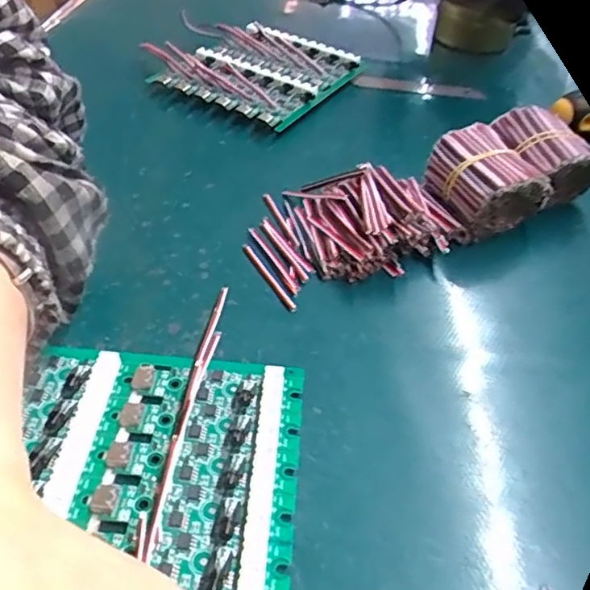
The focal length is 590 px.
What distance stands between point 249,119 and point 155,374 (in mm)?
199

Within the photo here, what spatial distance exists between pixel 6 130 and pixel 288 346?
0.128m

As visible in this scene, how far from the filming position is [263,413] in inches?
8.18

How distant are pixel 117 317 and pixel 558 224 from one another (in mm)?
230

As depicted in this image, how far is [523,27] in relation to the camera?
46.0 cm

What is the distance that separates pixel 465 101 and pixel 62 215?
30.6 centimetres

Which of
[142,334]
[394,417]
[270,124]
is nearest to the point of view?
[394,417]

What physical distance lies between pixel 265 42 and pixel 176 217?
0.640 ft

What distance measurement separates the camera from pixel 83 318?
0.246 meters

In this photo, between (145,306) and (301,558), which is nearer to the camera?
(301,558)

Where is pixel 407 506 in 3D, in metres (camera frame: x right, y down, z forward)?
(0.037, 0.070, 0.194)

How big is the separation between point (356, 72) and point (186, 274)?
0.227 m

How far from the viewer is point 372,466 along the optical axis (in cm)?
20.2

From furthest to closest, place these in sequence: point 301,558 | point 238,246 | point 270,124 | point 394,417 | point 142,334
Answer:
point 270,124 > point 238,246 > point 142,334 > point 394,417 > point 301,558

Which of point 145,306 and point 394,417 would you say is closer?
point 394,417

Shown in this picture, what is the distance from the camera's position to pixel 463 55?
1.479 ft

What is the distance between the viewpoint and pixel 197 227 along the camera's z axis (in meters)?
0.288

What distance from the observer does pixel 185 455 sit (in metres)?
0.200

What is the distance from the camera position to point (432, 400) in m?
0.225

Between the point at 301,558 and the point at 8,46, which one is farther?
the point at 8,46

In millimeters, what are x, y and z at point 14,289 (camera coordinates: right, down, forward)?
(-88, -2, 183)

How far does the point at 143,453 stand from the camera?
0.659ft

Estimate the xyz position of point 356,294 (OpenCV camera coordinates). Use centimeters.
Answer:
(2.8, 0.0, 26.8)
